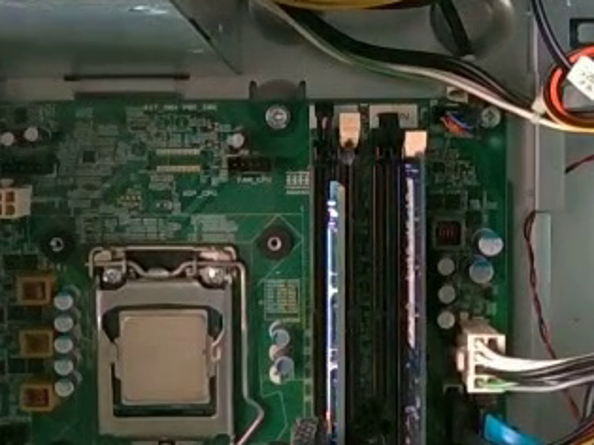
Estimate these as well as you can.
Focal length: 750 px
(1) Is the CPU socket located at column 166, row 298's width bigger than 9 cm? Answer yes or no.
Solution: No.
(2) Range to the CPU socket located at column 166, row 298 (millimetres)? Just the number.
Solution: 253
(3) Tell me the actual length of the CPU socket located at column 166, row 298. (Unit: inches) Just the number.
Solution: 2.6
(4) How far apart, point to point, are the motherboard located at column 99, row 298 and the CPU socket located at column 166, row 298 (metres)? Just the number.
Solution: 0.023
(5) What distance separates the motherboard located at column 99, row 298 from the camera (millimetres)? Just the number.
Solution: 253
